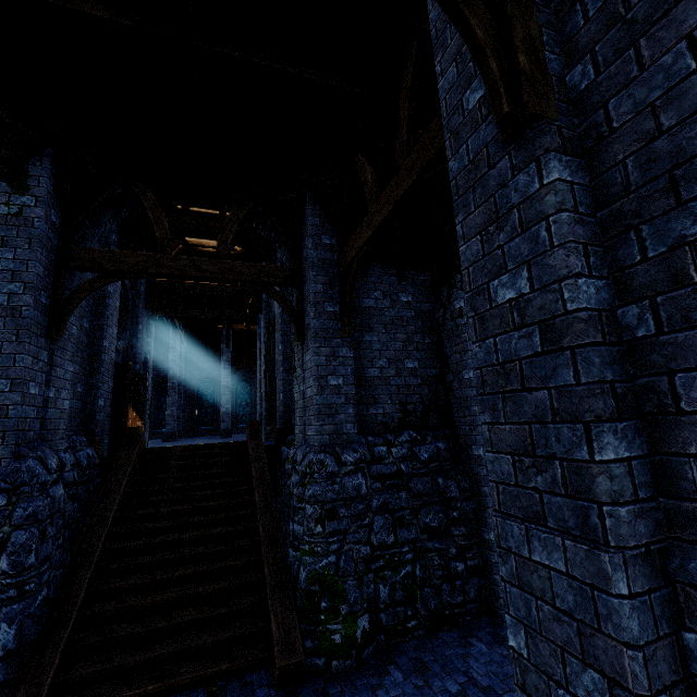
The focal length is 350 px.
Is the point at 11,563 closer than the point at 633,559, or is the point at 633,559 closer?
the point at 633,559

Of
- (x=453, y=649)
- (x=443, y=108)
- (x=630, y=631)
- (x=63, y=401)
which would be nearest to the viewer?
(x=630, y=631)

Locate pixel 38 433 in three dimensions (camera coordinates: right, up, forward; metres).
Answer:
(-5.03, -1.39, 5.65)

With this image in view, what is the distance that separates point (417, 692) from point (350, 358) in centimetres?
506

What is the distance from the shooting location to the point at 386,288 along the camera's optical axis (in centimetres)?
795

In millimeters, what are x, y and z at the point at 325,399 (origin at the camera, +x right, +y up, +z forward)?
(-445, -963, 6625)

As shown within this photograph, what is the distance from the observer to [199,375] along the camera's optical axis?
2848 centimetres

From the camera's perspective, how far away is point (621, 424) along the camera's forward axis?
169 cm

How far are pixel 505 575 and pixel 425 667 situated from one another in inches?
177

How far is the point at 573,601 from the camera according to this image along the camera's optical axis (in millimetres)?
1746

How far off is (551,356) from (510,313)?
39 centimetres

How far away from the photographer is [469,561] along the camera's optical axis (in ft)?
21.4

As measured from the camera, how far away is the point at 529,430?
2018mm

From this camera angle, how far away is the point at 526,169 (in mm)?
2070

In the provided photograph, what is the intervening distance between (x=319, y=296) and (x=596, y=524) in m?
5.95

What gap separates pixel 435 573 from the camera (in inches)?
248

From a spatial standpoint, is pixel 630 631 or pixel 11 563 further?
pixel 11 563

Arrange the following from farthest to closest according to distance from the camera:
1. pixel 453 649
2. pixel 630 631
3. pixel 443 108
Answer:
pixel 453 649
pixel 443 108
pixel 630 631

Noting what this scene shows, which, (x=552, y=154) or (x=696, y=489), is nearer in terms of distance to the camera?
(x=696, y=489)

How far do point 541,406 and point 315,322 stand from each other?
5.29 metres

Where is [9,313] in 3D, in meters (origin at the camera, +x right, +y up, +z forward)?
(-5.09, 0.53, 5.23)

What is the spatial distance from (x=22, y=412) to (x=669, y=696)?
7246 millimetres

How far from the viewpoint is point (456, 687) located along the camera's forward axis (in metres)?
4.75
